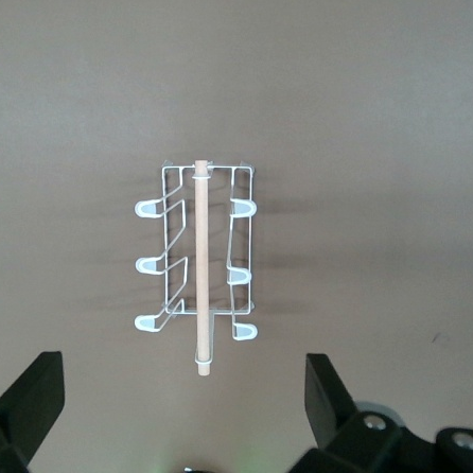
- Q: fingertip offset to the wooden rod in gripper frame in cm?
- Should be 0.0 centimetres right, 9.9 centimetres up and 28.2 centimetres forward.
